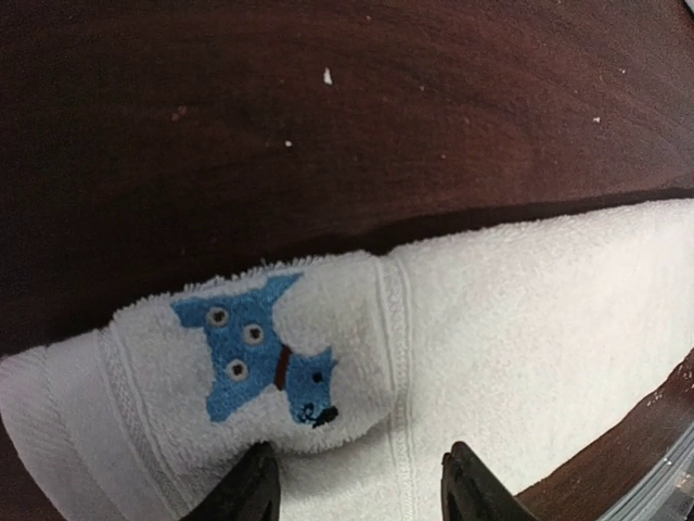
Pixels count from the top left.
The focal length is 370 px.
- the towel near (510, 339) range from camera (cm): 11.4
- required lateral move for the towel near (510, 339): right
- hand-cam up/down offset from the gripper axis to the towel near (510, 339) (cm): up: 1.9
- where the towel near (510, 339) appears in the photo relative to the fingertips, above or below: above
